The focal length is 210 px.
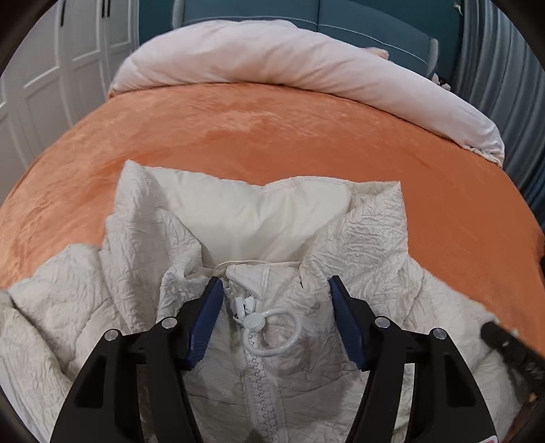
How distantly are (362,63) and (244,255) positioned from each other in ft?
1.949

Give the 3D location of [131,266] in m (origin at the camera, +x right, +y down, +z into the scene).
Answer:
(-0.079, 0.022, 0.095)

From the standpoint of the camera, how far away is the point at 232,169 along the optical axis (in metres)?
0.216

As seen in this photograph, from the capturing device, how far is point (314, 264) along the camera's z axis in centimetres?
11.4

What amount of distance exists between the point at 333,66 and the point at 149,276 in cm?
59.9

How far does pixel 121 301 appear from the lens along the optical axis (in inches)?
3.36

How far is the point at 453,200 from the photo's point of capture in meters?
0.238

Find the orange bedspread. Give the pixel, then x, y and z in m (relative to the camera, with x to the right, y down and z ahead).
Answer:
(258, 136), at (-0.022, -0.126, 0.271)

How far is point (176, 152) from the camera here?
0.770ft

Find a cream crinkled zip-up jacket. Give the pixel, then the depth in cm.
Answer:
(360, 245), 11.5 cm

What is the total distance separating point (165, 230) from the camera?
4.75 inches

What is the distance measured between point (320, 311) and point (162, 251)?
0.319ft

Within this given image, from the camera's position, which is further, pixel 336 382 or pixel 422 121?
pixel 422 121

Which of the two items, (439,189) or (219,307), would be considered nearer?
(219,307)

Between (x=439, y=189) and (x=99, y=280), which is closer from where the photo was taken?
(x=99, y=280)

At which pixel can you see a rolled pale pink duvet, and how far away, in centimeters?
(292, 61), 43.1 centimeters

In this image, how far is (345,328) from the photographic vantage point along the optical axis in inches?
3.17

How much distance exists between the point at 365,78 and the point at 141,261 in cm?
61.6

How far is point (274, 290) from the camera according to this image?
0.111m

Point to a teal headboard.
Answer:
[340,17]

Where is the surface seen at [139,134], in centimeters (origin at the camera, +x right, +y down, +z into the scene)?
(-22.1, -15.3, 26.8)
